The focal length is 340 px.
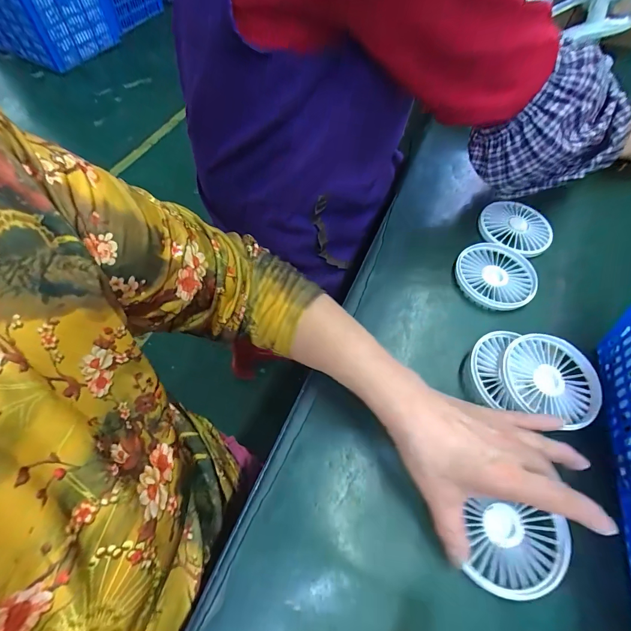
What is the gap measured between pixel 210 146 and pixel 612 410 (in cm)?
55.8

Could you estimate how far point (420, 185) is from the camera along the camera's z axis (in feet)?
1.57

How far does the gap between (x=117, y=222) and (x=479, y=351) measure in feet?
1.05

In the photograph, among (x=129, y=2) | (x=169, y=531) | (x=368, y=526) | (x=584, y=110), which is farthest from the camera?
(x=129, y=2)

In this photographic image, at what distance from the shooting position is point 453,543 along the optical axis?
0.24m

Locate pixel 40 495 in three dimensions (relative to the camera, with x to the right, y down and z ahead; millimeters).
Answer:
(-126, 82, 154)

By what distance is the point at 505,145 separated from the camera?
35.2 centimetres

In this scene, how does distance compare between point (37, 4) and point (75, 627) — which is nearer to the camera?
point (75, 627)

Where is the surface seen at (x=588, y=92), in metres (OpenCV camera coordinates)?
(0.251, -0.205, 0.310)

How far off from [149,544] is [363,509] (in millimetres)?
161

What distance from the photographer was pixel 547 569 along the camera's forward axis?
25.2cm

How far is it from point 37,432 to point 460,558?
27.7 cm

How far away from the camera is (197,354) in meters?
1.05

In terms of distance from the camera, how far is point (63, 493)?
0.549 ft

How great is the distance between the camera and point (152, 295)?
8.93 inches

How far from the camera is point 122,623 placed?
18.6 cm

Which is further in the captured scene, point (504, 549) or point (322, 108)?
point (322, 108)

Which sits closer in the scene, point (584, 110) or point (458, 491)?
point (458, 491)

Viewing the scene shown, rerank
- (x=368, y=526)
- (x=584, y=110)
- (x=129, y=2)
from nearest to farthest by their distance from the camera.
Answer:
(x=368, y=526), (x=584, y=110), (x=129, y=2)

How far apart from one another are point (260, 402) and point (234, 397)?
0.268ft

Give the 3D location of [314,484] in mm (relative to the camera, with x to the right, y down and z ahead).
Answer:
(-1, 141, 281)

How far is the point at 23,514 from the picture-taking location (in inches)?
5.83

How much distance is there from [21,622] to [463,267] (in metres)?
0.44
